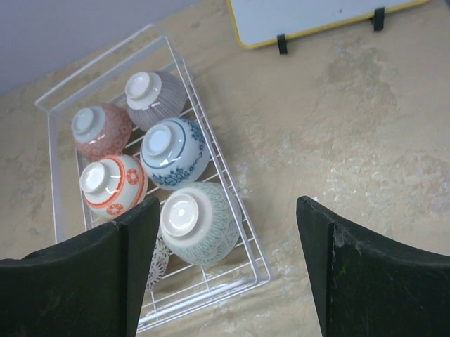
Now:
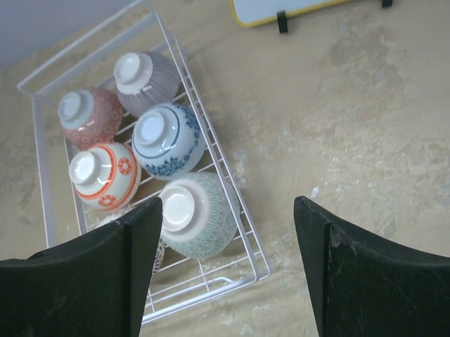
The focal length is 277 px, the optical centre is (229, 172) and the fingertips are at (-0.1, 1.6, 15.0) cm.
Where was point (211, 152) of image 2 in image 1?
[215, 163]
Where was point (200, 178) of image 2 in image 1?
[204, 187]
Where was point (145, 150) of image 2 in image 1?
[152, 161]
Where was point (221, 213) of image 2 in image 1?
[223, 219]
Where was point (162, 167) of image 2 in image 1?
[168, 177]
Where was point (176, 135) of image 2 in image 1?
[182, 147]
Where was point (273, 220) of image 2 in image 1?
[274, 229]
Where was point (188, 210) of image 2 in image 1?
[192, 216]
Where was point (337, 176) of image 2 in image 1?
[335, 186]
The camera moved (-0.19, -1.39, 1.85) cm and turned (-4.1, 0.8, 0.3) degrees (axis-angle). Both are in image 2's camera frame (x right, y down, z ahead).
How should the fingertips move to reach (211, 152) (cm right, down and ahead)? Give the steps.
Match in image 1: (215, 163)
Lens distortion: small
Without the rotation = (215, 163) rotated by (4.1, -0.8, -0.3) degrees = (211, 143)
Shift in y = 143 - 152 = -9 px, too small to triangulate
Depth ≈ 32.4 cm
Right of the camera = (x - centre x) * depth / focal length = (211 - 229) * 32.4 / 277 = -2.1 cm
Down from the camera = (y - centre y) * depth / focal length = (152 - 172) * 32.4 / 277 = -2.3 cm
From the fingertips = (right, down, depth) - fingertips = (-2.1, -2.3, 32.4) - (-0.1, 1.6, 15.0) = (-2.0, -3.9, 17.4) cm
Would the fingertips close on that exact spot? no
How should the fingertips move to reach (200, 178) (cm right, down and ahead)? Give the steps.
Match in image 1: (204, 187)
Lens distortion: small
Without the rotation = (204, 187) rotated by (4.1, -0.8, -0.3) degrees = (200, 167)
Shift in y = 167 - 178 = -11 px
Pixels from centre = 167 - 172 = -5 px
Depth = (focal length * move down - pixels from centre * move ahead) / shift = (277 * (-1.39) - (-5) * 1.85) / (-11) = (-385.03 - (-9.25)) / (-11) = -375.78 / (-11) = 34.2 cm
Right of the camera = (x - centre x) * depth / focal length = (200 - 229) * 34.2 / 277 = -3.6 cm
Down from the camera = (y - centre y) * depth / focal length = (178 - 172) * 34.2 / 277 = 0.7 cm
From the fingertips = (right, down, depth) - fingertips = (-3.6, 0.7, 34.2) - (-0.1, 1.6, 15.0) = (-3.5, -0.9, 19.2) cm
Would the fingertips close on that exact spot? no
